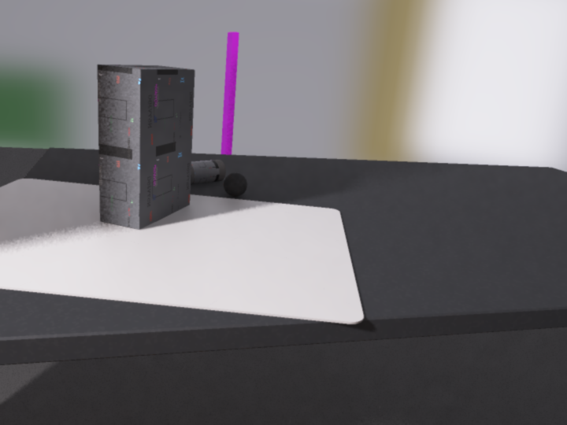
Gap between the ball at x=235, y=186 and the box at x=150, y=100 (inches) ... 3
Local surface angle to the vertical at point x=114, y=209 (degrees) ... 0
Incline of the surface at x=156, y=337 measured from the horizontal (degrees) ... 90
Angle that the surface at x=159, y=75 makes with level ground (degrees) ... 90
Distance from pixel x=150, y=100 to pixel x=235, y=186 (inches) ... 10
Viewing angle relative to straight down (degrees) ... 73
